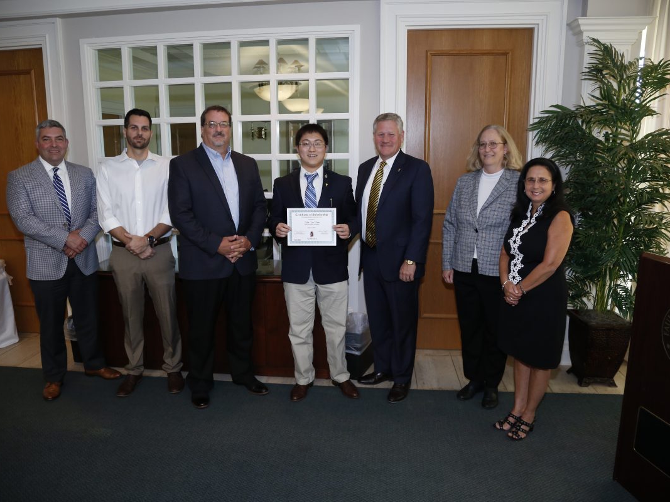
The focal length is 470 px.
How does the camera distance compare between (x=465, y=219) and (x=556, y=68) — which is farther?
(x=556, y=68)

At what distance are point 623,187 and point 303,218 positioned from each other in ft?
6.16

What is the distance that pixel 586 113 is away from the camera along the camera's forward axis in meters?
2.92

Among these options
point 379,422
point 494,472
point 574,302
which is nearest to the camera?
point 494,472

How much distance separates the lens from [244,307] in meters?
2.93

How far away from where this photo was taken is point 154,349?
336 cm

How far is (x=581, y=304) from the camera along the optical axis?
128 inches

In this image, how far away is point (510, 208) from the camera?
2.60 metres

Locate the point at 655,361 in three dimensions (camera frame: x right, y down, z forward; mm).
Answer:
(1273, 442, 1912)

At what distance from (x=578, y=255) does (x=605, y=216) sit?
29cm

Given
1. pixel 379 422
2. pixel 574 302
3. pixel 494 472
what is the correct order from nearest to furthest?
pixel 494 472 < pixel 379 422 < pixel 574 302

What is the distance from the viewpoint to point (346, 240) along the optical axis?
2.83 meters

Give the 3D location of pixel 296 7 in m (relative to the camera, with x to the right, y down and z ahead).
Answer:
(-0.29, -1.84, 3.52)

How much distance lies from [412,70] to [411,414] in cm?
243

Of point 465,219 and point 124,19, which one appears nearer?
point 465,219

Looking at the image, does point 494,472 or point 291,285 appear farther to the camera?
point 291,285

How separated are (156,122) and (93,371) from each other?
1.99m

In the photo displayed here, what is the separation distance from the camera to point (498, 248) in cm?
264

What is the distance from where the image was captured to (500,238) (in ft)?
8.65

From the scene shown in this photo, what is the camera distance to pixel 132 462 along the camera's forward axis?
2255 millimetres

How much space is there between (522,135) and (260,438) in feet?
9.13

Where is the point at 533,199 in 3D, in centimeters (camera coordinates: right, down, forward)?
(97, -25, 233)

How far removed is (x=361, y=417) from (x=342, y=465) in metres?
0.47
